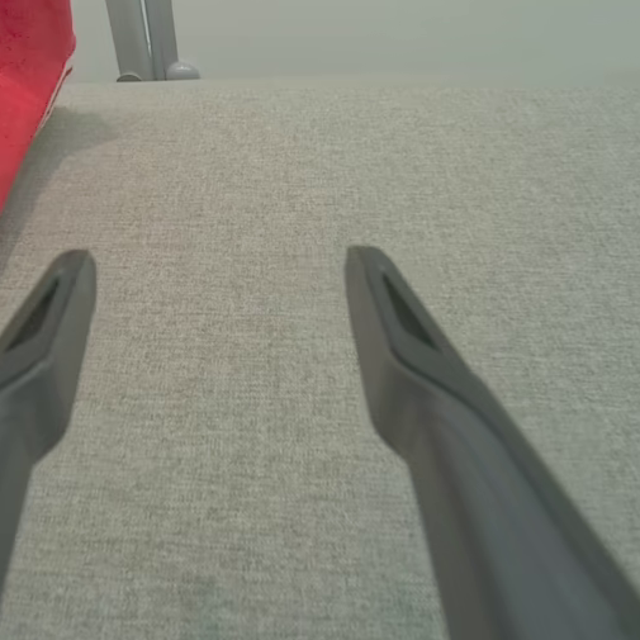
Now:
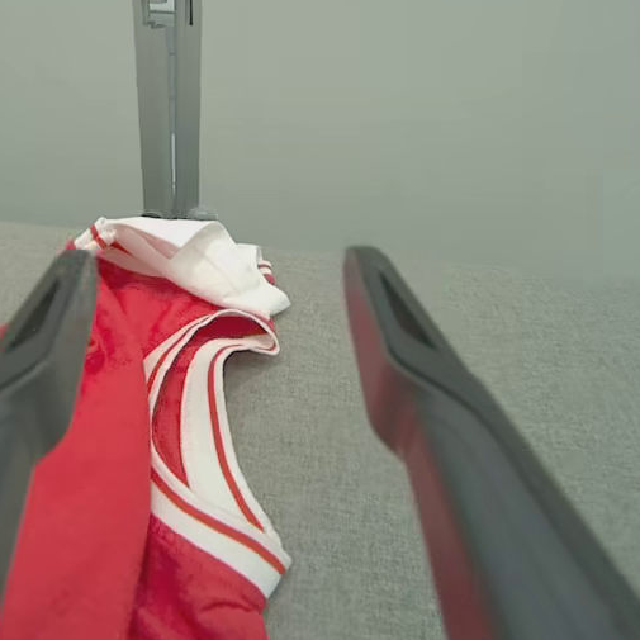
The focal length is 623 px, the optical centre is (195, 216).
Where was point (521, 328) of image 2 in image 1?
[542, 117]
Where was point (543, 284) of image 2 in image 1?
[561, 73]
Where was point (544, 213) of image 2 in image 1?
[552, 19]
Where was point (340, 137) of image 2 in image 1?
out of view
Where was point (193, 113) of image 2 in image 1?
out of view
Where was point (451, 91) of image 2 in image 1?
out of view
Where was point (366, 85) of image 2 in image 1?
out of view
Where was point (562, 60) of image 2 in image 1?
out of view
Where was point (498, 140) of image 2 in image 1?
out of view
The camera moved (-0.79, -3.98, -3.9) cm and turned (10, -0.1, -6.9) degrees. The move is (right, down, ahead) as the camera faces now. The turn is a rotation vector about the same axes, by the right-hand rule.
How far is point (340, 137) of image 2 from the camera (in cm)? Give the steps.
Match in image 1: out of view, so can't triangulate
Estimated depth ≈ 67.8 cm
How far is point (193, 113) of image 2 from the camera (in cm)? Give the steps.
Match in image 1: out of view, so can't triangulate
Estimated depth ≈ 69.2 cm
